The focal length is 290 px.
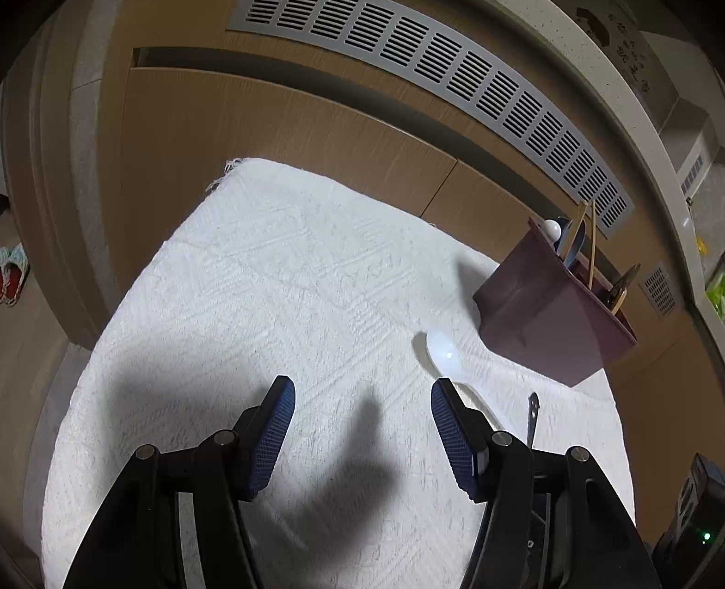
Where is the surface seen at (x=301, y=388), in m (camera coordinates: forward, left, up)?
(0.144, 0.033, -0.050)

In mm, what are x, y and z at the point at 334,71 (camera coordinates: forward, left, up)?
(223, 28, 227)

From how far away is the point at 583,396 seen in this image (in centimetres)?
26.6

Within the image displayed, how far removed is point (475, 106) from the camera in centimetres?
23.7

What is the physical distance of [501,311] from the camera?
227 mm

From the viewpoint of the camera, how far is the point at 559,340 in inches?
8.45

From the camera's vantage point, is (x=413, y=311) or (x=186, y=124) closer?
(x=413, y=311)

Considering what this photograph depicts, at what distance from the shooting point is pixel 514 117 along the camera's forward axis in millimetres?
237

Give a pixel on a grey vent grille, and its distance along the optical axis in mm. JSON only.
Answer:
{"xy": [453, 82], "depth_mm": 221}

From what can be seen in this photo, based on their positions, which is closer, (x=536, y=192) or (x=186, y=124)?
(x=186, y=124)

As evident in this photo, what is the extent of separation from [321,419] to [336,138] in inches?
10.81

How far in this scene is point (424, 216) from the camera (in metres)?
0.343

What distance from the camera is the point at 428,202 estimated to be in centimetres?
32.9

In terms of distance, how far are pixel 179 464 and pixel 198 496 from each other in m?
0.021

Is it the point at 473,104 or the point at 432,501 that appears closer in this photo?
the point at 432,501

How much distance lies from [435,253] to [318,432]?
0.757 feet

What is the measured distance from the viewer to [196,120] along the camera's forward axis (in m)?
0.249
